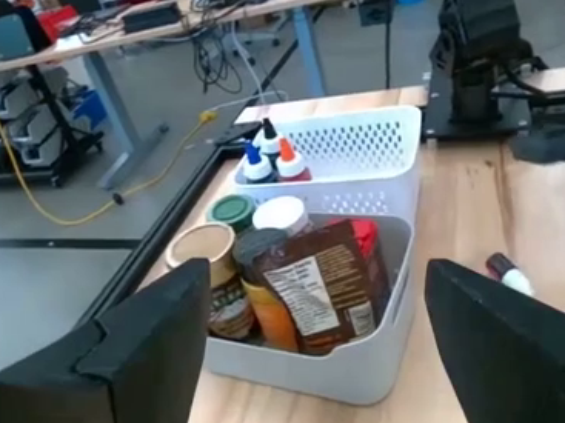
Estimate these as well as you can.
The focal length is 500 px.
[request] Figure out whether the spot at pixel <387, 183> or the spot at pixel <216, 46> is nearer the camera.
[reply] spot at pixel <387, 183>
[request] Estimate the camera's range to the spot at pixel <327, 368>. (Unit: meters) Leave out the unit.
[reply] 0.36
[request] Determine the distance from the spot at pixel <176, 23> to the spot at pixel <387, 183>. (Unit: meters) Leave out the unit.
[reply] 1.85
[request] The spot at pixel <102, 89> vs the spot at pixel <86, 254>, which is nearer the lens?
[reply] spot at pixel <86, 254>
